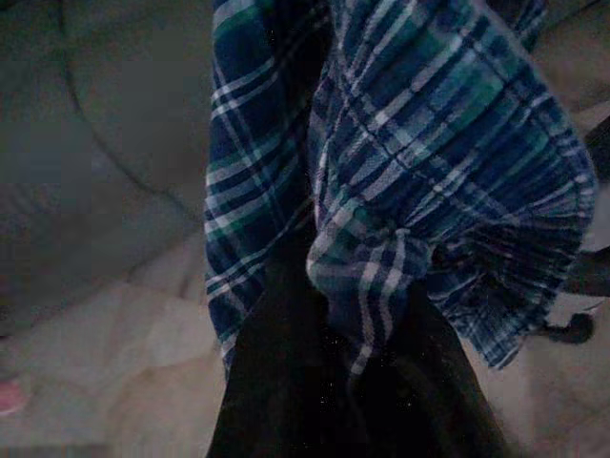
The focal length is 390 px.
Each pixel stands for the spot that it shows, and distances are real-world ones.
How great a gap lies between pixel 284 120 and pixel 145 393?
2.787 ft

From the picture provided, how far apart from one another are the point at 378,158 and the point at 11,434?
109.2 centimetres

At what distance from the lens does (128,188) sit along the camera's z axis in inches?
22.47

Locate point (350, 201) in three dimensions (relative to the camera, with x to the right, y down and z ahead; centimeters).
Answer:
(0.7, -0.4, 6.3)

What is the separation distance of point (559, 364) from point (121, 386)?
0.829 meters

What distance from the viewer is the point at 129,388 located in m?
0.795

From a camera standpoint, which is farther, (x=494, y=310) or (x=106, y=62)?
(x=106, y=62)

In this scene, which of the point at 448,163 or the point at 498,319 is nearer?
the point at 448,163

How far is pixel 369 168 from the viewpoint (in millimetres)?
62

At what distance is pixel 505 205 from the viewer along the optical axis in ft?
0.216

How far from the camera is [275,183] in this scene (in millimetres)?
95

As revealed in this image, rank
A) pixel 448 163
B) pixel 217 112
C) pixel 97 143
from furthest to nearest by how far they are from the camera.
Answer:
pixel 97 143, pixel 217 112, pixel 448 163

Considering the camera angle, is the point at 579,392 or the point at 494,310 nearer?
the point at 494,310

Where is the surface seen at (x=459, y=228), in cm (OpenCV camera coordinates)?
(2.7, 0.0, 6.7)

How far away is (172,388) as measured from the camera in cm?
77.3

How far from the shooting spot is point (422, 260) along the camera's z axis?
2.54 inches

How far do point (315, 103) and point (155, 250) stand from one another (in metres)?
0.801

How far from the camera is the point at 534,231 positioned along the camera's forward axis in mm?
79

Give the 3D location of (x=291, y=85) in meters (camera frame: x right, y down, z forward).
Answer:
(-0.004, -0.033, 0.088)

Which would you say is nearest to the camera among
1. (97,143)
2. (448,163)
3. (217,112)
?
(448,163)

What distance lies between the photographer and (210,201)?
9.6 centimetres

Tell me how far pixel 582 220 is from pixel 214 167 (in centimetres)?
7.8

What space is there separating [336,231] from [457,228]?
2.2 cm
